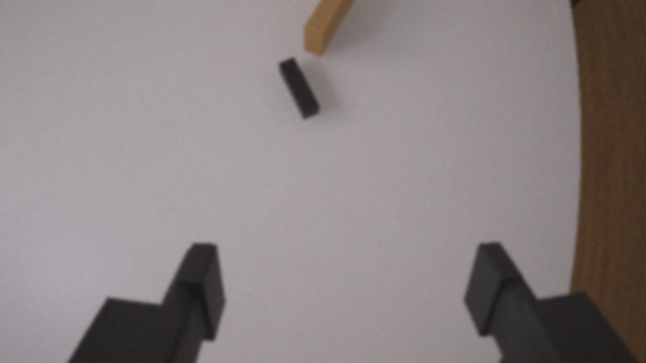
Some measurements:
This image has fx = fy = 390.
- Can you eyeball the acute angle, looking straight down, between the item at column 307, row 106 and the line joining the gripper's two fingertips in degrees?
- 64°
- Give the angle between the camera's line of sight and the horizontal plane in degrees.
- 78°
